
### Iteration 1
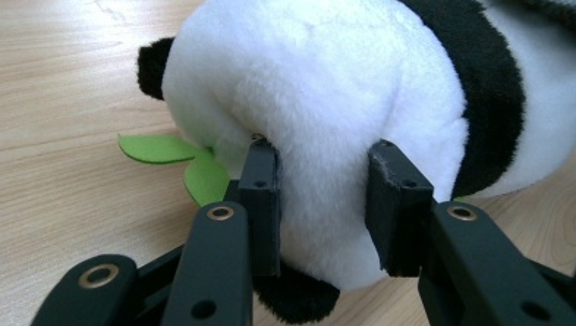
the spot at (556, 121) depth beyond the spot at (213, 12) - 2.3 cm
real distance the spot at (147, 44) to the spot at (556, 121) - 24.2 cm
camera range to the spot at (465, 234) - 6.3 cm

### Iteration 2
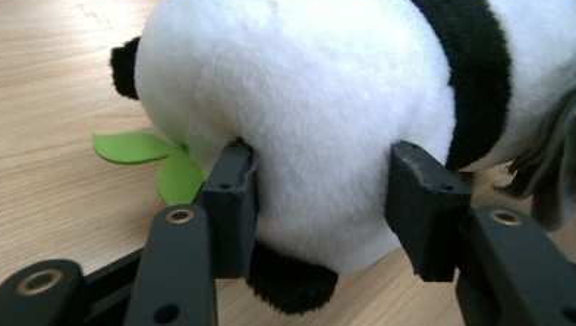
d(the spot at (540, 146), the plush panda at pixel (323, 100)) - 12.8 cm
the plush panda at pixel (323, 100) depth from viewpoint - 8.5 cm

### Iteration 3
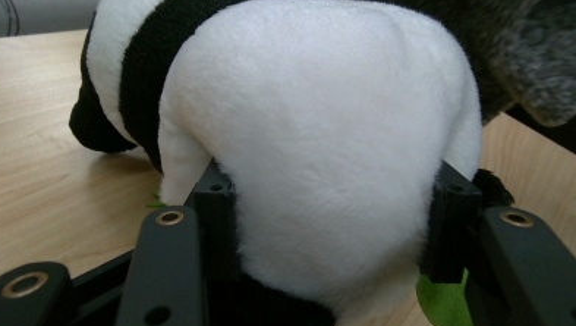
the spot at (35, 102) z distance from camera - 24.2 cm
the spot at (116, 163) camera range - 22.1 cm
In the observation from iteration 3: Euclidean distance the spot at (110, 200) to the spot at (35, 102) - 11.7 cm
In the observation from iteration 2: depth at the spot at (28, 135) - 15.8 cm

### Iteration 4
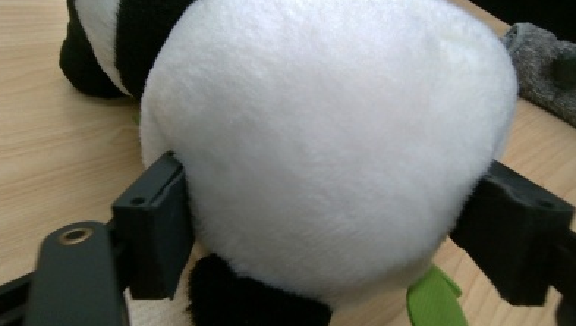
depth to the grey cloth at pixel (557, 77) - 32.8 cm
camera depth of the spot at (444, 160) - 7.4 cm
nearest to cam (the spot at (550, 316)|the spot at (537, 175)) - the spot at (550, 316)
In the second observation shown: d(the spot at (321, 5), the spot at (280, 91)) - 2.9 cm
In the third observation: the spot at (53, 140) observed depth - 22.1 cm
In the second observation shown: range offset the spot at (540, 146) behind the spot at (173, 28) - 5.5 cm
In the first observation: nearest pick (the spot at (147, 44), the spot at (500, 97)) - the spot at (500, 97)
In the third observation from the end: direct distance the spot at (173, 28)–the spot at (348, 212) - 7.6 cm
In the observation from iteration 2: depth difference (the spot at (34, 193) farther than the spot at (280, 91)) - 5.8 cm
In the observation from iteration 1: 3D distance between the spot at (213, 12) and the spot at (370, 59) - 5.8 cm
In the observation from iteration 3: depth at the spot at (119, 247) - 18.1 cm
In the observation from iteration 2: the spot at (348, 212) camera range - 9.4 cm
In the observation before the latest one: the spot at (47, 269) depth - 6.0 cm
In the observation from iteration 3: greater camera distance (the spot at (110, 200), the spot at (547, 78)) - the spot at (110, 200)
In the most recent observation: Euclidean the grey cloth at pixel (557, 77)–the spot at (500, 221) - 36.2 cm
